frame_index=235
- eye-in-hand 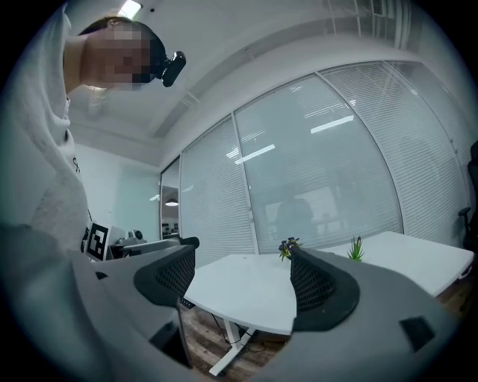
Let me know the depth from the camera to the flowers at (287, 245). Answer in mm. 448
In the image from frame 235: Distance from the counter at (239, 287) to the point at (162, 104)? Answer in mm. 2936
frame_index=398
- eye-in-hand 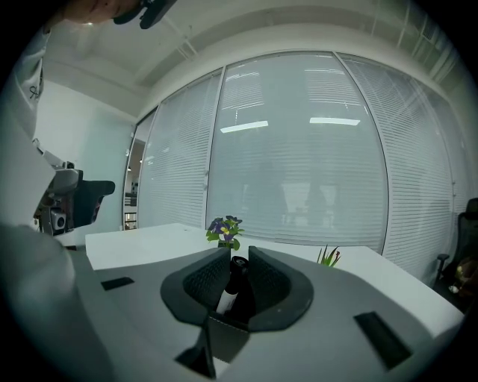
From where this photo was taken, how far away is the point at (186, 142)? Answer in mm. 847
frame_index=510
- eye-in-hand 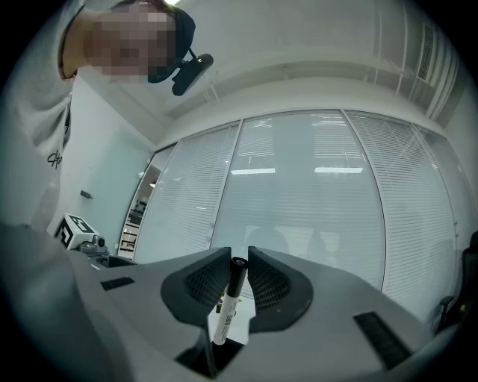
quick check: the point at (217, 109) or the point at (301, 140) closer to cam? point at (301, 140)
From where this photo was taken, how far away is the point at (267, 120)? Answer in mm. 1038
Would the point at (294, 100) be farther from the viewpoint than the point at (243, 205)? yes
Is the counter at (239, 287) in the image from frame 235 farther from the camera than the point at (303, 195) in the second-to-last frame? no
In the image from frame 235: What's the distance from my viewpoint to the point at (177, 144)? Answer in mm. 1891
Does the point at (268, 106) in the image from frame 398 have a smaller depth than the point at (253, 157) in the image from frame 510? yes
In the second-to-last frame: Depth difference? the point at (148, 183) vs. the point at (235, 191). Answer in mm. 374
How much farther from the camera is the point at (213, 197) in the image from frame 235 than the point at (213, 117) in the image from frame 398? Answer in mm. 393
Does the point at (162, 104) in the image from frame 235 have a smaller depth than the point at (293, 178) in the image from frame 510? no
